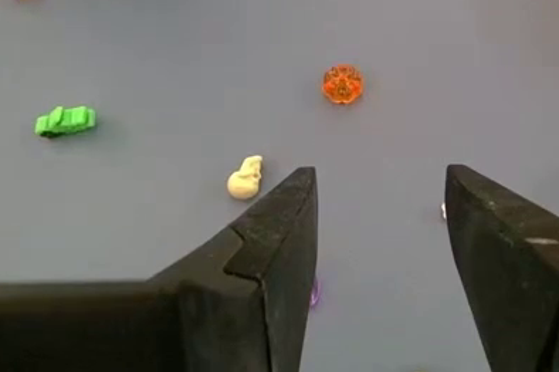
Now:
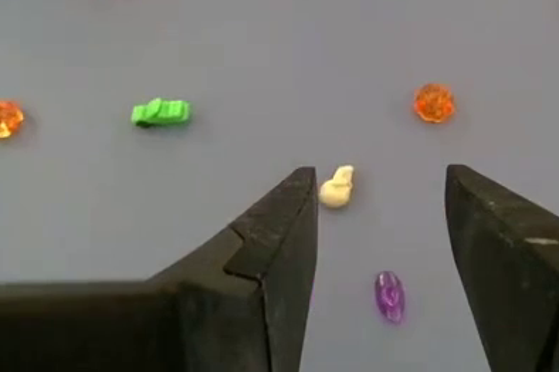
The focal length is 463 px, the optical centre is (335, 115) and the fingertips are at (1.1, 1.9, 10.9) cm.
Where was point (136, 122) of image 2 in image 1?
[41, 133]
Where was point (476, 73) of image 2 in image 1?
[385, 49]
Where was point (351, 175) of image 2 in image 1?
[259, 165]
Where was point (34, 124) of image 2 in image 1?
out of view
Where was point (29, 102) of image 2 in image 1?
out of view
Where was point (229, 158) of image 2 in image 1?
[137, 160]
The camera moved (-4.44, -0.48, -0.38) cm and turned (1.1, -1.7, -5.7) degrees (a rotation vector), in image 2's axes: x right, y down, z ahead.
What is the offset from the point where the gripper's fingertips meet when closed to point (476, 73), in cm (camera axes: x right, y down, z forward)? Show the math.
Same point in image 1: (385, 49)
Lens distortion: small
Without the rotation = (385, 49) rotated by (-1.1, 1.7, 5.7) degrees = (405, 64)
Disparity in x = 405 - 476 = -71 px
Pixels from centre = 405 - 335 = 70 px
Depth = (focal length * move right - pixels from centre * move ahead) / disparity = (463 * (-4.44) - 70 * (-0.38)) / (-71) = (-2055.72 - (-26.6)) / (-71) = -2029.12 / (-71) = 28.6 cm
Right of the camera = (x - centre x) * depth / focal length = (476 - 335) * 28.6 / 463 = 8.7 cm
Down from the camera = (y - centre y) * depth / focal length = (73 - 115) * 28.6 / 463 = -2.6 cm
Offset = (right, down, depth) - fingertips = (8.7, -2.6, 28.6) - (1.1, 1.9, 10.9) = (7.6, -4.5, 17.7) cm
Would closing now pinch that exact spot? no
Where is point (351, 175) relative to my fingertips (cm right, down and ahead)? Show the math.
Same point in image 1: (259, 165)
Lens distortion: small
Without the rotation = (259, 165) rotated by (-1.1, 1.7, 5.7) degrees = (268, 167)
Disparity in x = 268 - 351 = -83 px
Pixels from centre = 268 - 335 = -67 px
Depth = (focal length * move right - pixels from centre * move ahead) / disparity = (463 * (-4.44) - (-67) * (-0.38)) / (-83) = (-2055.72 - 25.46) / (-83) = -2081.18 / (-83) = 25.1 cm
Right of the camera = (x - centre x) * depth / focal length = (351 - 335) * 25.1 / 463 = 0.9 cm
Down from the camera = (y - centre y) * depth / focal length = (175 - 115) * 25.1 / 463 = 3.3 cm
Offset = (right, down, depth) - fingertips = (0.9, 3.3, 25.1) - (1.1, 1.9, 10.9) = (-0.2, 1.4, 14.2) cm
Would closing now pinch that exact spot? no
